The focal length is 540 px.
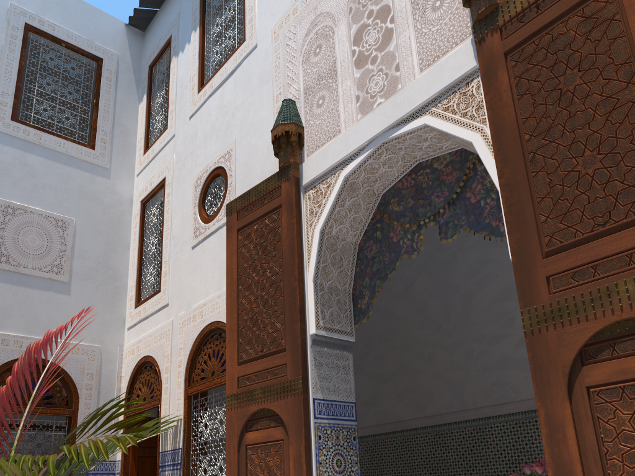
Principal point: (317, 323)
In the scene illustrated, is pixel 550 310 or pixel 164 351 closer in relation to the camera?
pixel 550 310

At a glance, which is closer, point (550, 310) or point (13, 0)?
point (550, 310)

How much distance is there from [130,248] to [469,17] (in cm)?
335

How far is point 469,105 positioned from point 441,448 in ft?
10.6

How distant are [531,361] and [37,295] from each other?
3.62 meters

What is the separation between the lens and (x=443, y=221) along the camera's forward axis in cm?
244

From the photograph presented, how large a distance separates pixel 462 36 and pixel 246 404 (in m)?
1.88

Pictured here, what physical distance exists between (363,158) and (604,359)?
1.43 m

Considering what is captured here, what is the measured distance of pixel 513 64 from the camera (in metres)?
1.87

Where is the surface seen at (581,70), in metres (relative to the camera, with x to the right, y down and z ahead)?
(0.82, -0.78, 1.68)

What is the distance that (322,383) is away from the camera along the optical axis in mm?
2544

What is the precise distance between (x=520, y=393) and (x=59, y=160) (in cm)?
411

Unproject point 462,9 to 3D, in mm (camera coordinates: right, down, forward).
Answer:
(579, -1257, 2173)

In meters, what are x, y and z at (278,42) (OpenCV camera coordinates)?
(-0.23, -1.69, 3.25)

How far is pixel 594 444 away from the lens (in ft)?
4.85

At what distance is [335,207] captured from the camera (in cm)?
263

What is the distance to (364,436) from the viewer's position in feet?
17.5

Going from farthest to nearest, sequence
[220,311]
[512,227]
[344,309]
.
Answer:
[220,311] → [344,309] → [512,227]

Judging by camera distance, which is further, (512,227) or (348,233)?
(348,233)

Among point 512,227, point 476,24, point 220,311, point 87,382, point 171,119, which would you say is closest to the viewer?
point 512,227

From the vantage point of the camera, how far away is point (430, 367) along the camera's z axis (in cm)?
488

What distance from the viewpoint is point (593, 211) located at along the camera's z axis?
1577mm

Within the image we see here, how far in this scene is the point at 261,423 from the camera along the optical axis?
2623mm
